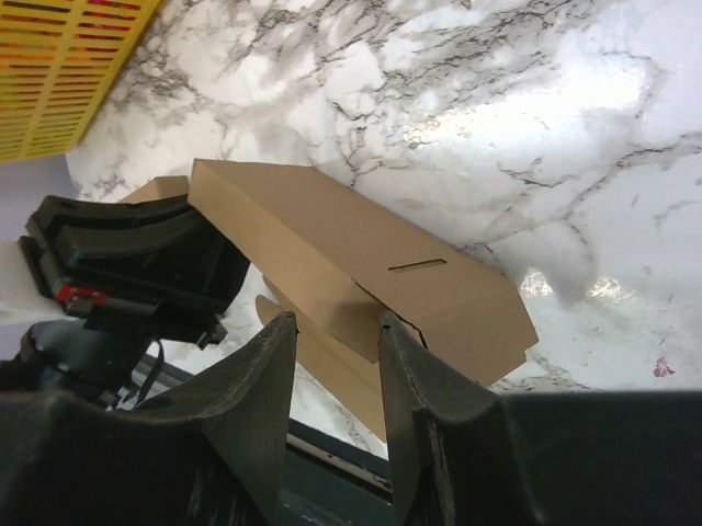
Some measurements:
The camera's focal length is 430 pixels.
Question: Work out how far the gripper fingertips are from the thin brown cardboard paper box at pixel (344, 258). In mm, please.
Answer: 33 millimeters in a straight line.

